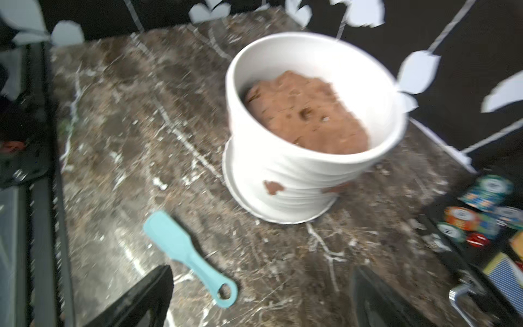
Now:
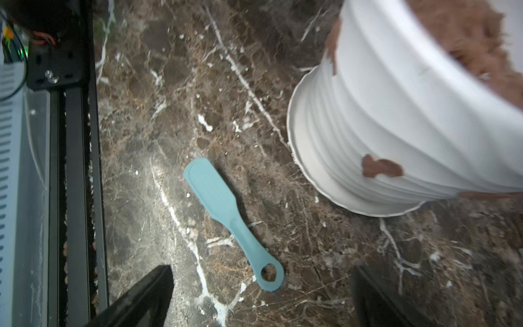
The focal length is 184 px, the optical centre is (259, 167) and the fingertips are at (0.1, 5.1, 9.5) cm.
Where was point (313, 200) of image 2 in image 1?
[254, 223]
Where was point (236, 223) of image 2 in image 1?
[193, 258]
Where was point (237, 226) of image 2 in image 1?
[194, 260]
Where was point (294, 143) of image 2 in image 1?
[232, 183]
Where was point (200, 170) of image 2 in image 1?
[157, 222]
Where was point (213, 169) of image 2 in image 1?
[168, 219]
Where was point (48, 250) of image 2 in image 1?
out of view
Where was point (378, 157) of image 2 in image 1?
[268, 181]
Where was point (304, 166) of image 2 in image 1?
[242, 198]
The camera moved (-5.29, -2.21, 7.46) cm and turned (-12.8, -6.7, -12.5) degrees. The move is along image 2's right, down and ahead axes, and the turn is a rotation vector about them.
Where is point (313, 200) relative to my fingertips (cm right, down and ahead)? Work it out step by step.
Same point in image 1: (254, 223)
Lens distortion: small
Without the rotation = (254, 223) rotated by (12.8, 6.7, 12.5) degrees = (268, 181)
Disparity in x = 268 − 313 = -45 px
Pixels from centre = 268 − 259 = 9 px
Depth = (focal length × move right − pixels from centre × move ahead) / disparity = (184 × (-5.29) − 9 × 7.46) / (-45) = (-973.36 − 67.14) / (-45) = -1040.5 / (-45) = 23.1 cm
Right of the camera ≈ 6.8 cm
Down from the camera ≈ 3.8 cm
Offset = (right, down, depth) − fingertips = (6.8, 3.8, 23.1) − (0.1, 5.1, 9.5) = (6.7, -1.3, 13.6) cm
Would closing now pinch that exact spot? no
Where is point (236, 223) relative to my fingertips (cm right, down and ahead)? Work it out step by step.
Same point in image 1: (193, 258)
Lens distortion: small
Without the rotation = (193, 258) rotated by (12.8, 6.7, 12.5) degrees = (208, 197)
Disparity in x = 208 − 236 = -28 px
Pixels from centre = 208 − 259 = -51 px
Depth = (focal length × move right − pixels from centre × move ahead) / disparity = (184 × (-5.29) − (-51) × 7.46) / (-28) = (-973.36 − (-380.46)) / (-28) = -592.9 / (-28) = 21.2 cm
Right of the camera ≈ -2.6 cm
Down from the camera ≈ 6.0 cm
Offset = (right, down, depth) − fingertips = (-2.6, 6.0, 21.2) − (0.1, 5.1, 9.5) = (-2.7, 0.9, 11.7) cm
Would closing now pinch that exact spot? no
